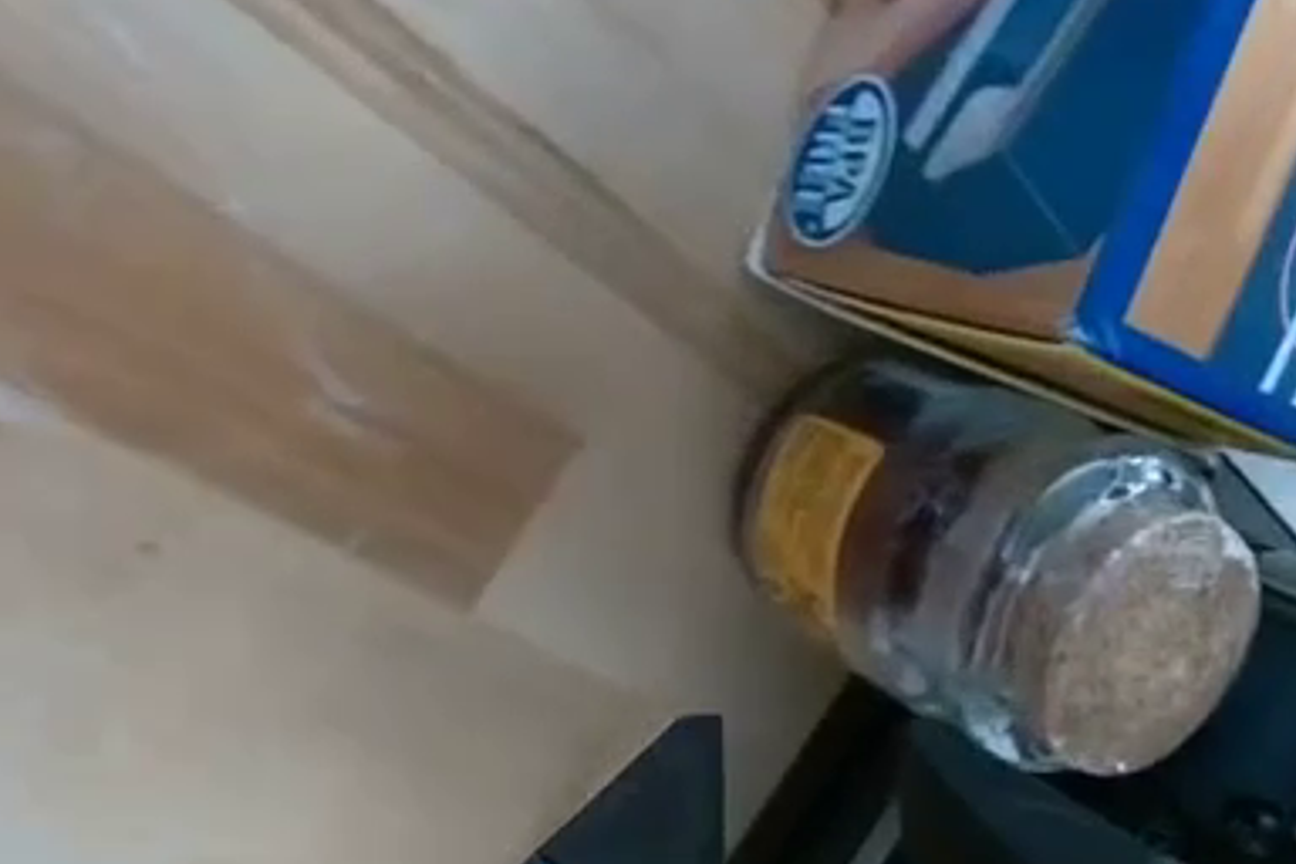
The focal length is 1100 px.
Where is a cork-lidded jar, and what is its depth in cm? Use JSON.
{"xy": [1007, 588], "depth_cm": 11.2}
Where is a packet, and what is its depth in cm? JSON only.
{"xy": [1203, 197], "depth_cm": 9.9}
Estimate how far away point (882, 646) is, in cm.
12.8
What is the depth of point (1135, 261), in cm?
9.8
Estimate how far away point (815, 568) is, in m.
0.135
